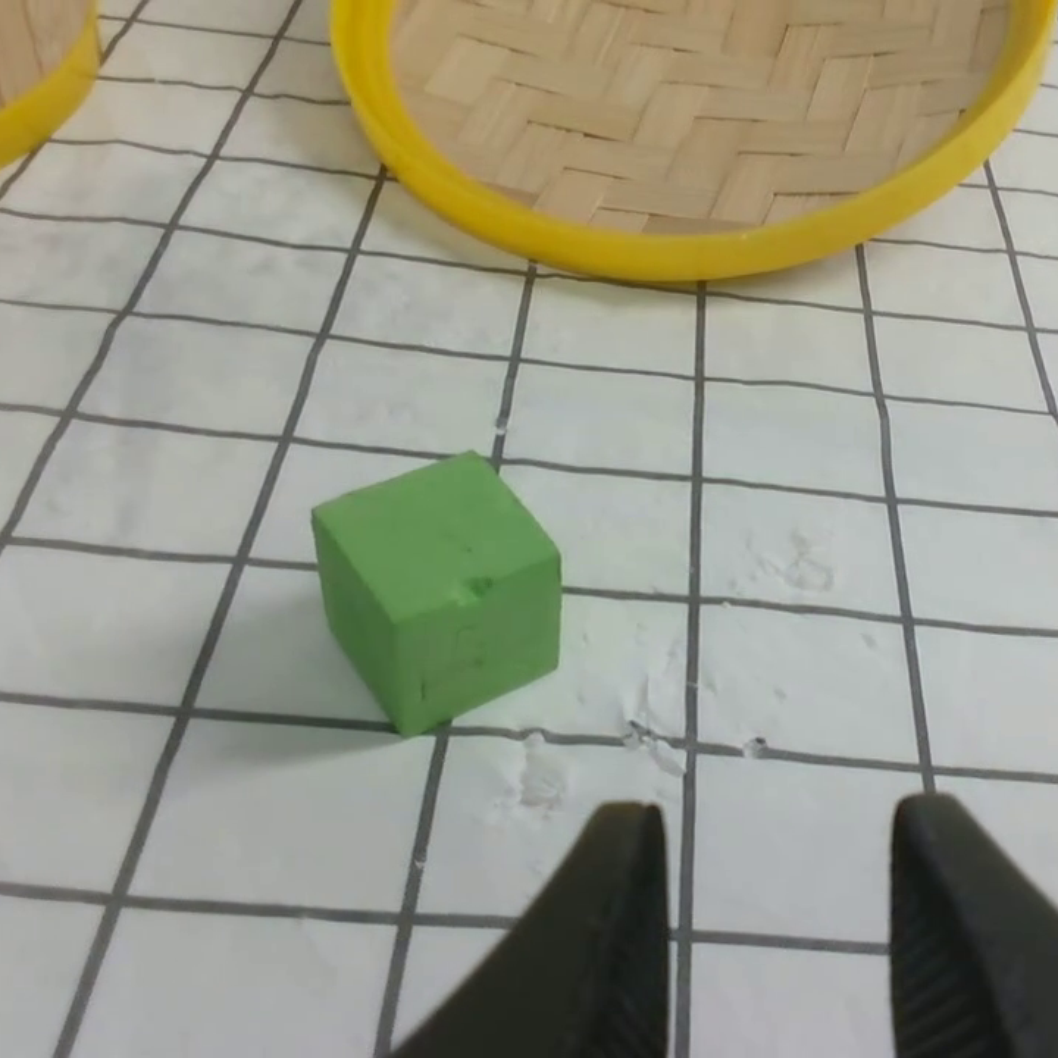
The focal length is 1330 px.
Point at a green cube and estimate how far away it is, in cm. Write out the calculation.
Location: (437, 553)
Edge pixels: (392, 479), (495, 697)
Apparent size = sqrt((495 - 392)^2 + (697 - 479)^2) = 241 px
Real size ≈ 4.6 cm
Depth = focal length * real size / apparent size = 1330 * 4.6 / 241 = 25.4 cm
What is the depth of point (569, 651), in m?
0.275
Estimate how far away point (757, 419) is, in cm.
33.8
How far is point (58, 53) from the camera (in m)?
0.388
